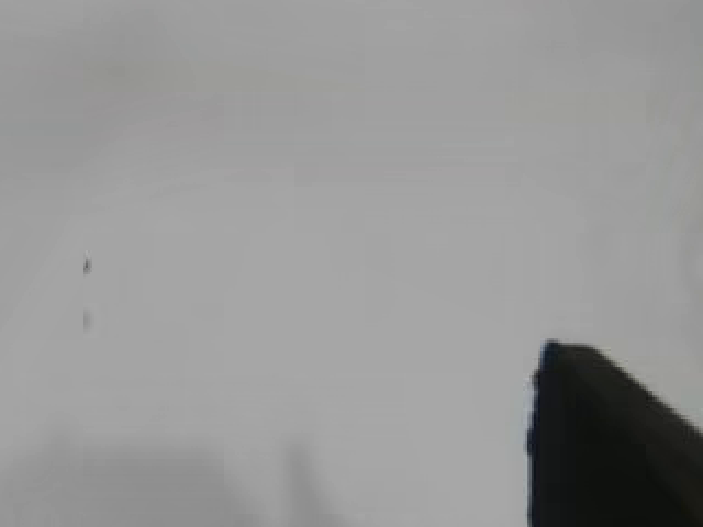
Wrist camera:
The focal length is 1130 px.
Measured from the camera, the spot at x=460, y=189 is 0.38 m away.
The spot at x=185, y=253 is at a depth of 0.37 m.
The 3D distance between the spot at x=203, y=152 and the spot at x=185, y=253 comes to 0.04 m.
